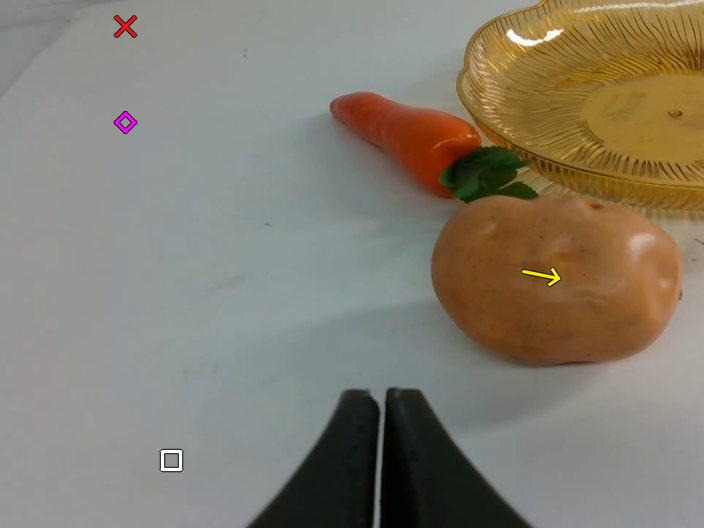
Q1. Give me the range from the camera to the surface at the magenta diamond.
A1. Around 49.8 centimeters.

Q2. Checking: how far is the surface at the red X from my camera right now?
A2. Around 64.4 centimeters.

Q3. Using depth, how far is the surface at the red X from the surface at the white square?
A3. Around 50.5 centimeters.

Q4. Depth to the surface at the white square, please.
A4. Around 26.9 centimeters.

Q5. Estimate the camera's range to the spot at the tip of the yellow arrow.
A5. Around 24.4 centimeters.

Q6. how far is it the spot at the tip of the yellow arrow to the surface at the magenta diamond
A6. Around 36.9 centimeters.

